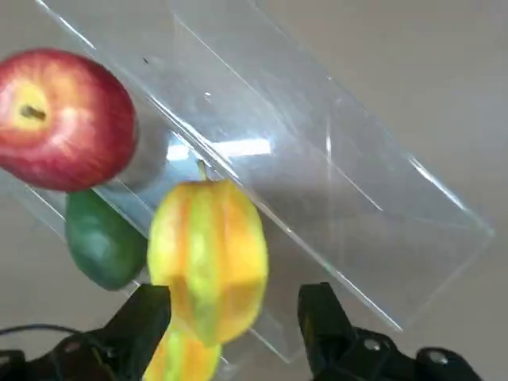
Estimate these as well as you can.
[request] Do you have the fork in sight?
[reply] no
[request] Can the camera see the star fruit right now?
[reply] yes
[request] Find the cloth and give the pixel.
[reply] can't see any cloth
